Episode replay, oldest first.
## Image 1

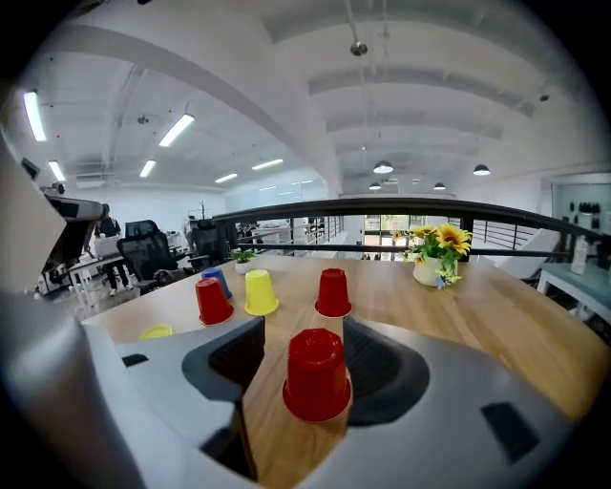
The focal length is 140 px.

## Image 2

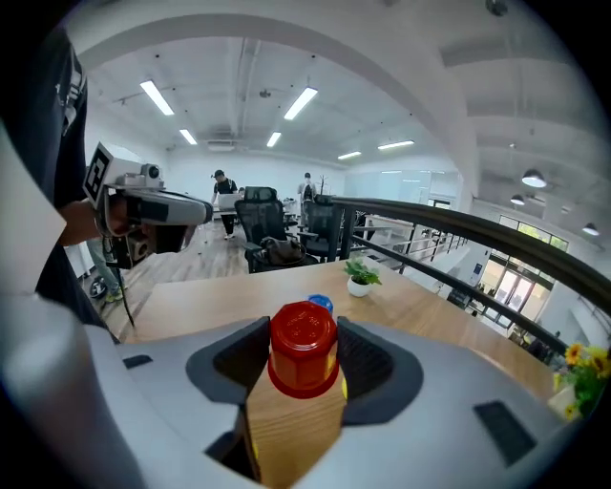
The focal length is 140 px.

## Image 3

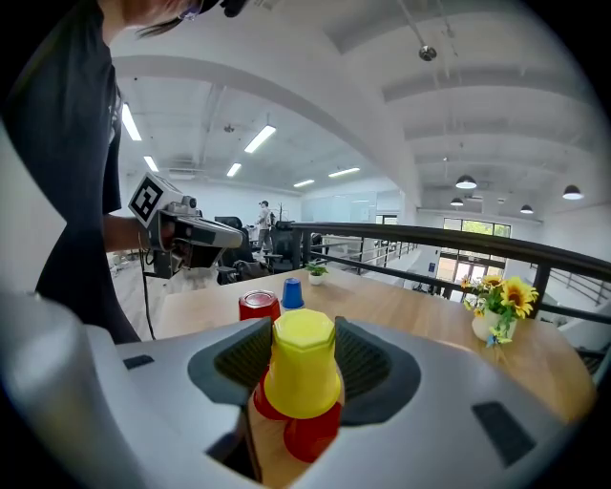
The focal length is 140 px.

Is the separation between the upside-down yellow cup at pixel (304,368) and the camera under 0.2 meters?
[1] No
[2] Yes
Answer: 2
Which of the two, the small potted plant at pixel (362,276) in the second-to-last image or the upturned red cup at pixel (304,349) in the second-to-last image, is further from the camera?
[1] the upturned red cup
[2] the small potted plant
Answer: 2
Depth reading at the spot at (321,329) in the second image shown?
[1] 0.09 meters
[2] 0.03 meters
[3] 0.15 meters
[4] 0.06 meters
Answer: 1
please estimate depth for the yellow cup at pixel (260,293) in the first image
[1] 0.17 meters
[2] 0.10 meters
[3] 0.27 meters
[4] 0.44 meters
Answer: 3
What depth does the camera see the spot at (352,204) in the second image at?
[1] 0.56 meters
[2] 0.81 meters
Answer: 2
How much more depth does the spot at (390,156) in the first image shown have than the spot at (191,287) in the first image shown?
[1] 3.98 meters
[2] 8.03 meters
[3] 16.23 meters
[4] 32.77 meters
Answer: 1
